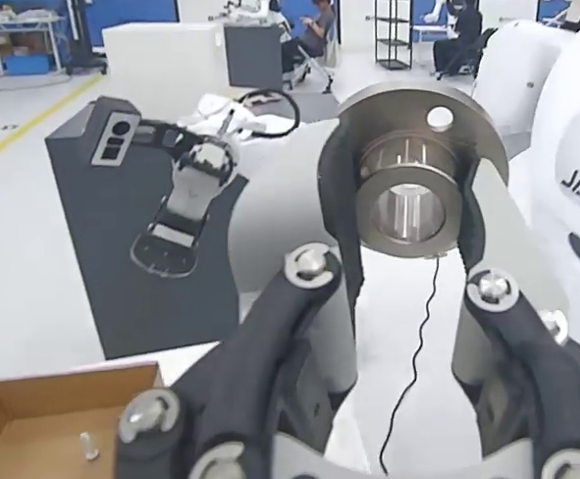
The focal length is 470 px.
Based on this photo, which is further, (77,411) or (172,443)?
(77,411)

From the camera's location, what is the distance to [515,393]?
76mm

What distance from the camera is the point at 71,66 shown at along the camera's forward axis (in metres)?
6.744

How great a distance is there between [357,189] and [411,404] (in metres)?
1.575

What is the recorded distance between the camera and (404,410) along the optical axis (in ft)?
5.031

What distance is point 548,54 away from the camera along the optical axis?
1.232 feet

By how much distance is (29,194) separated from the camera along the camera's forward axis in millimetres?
3230

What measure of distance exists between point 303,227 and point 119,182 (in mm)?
1259

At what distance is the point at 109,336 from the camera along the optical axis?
4.983 feet

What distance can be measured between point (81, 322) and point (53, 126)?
10.082 ft

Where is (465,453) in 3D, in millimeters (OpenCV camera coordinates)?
(508, 632, 1376)

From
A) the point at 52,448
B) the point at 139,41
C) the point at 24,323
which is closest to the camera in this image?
the point at 52,448

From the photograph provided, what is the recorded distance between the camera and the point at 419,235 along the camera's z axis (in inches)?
5.12

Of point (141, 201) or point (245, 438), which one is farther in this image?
point (141, 201)

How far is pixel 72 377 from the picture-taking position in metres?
0.701

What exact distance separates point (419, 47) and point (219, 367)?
22.817 feet

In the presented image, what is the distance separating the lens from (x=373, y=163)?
11.9cm

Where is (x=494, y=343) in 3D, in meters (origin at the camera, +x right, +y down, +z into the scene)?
(0.036, 0.019, 0.081)

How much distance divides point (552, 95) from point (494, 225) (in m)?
0.262

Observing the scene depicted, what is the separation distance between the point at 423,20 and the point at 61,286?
564.1 cm

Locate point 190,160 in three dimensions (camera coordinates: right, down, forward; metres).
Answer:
(-0.098, -0.080, 0.496)

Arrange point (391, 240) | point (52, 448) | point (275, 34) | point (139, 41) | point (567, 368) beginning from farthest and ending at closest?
1. point (275, 34)
2. point (139, 41)
3. point (52, 448)
4. point (391, 240)
5. point (567, 368)
